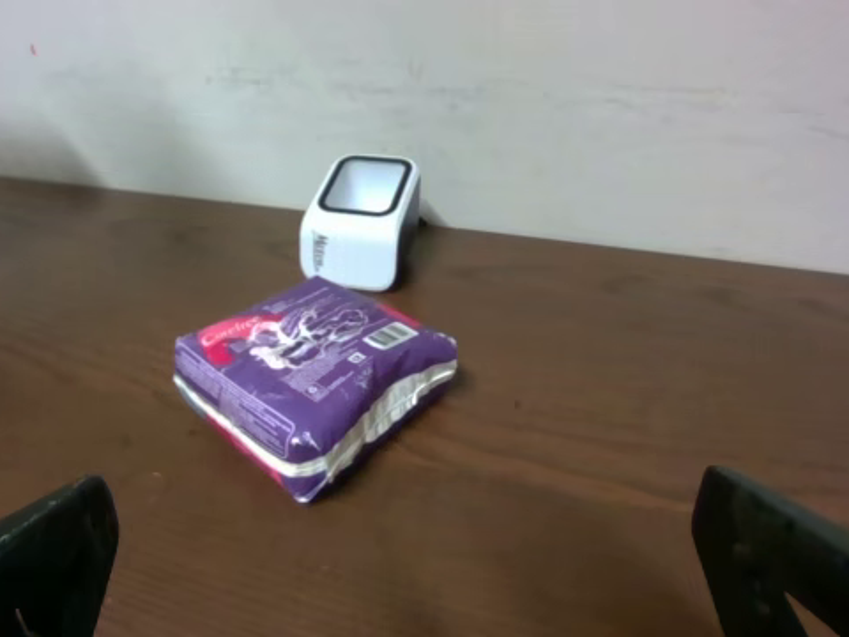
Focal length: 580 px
1. Moving straight from the camera at a steady speed, which of the purple package at (305, 374) or the white scanner at (359, 220) would be reached sooner?
The purple package.
2. Suppose the lens is sharp at the distance of the white scanner at (359, 220). Is the purple package at (305, 374) blurry from being behind the focus or in front of the focus?
In front of the focus.
